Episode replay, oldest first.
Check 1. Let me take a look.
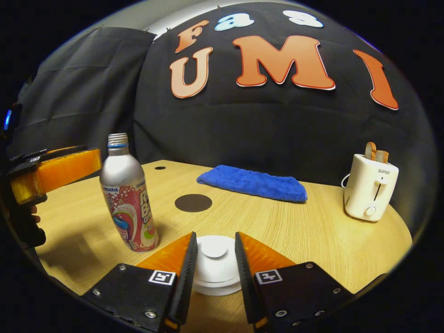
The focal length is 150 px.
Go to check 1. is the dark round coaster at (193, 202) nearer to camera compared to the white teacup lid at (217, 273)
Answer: Nope
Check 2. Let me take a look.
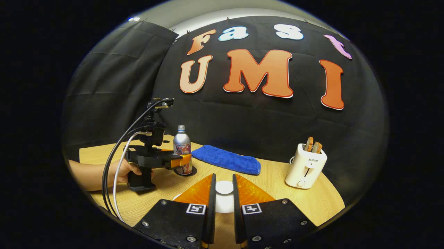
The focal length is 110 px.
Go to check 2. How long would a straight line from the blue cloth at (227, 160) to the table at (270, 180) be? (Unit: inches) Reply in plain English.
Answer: About 8.8 in, straight-line.
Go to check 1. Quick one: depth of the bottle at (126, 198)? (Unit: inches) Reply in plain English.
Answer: Roughly 5.7 in from the viewpoint.
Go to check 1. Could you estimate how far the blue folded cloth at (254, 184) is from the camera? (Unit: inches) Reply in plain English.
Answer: 17.2 in, roughly.
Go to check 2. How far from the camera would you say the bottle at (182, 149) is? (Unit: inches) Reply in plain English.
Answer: 12.4 in, roughly.
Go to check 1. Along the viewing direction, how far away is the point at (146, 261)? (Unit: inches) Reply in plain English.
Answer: That's 3.2 in.
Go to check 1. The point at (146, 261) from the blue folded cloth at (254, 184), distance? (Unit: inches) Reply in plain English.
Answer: Roughly 15.4 in in a straight line.
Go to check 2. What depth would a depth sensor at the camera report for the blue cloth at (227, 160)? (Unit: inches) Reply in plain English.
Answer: It's about 19.4 in away.
